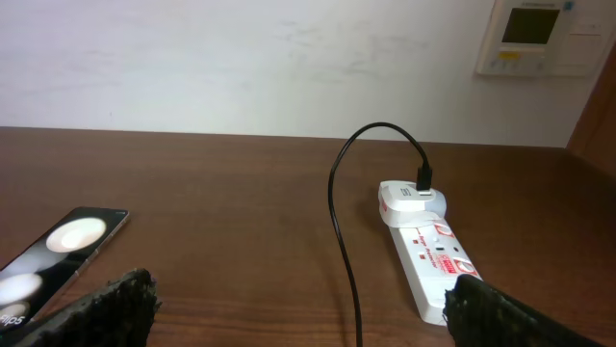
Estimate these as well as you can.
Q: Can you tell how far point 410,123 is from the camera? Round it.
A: 0.62 metres
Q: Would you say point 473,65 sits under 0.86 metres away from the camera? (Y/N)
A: Y
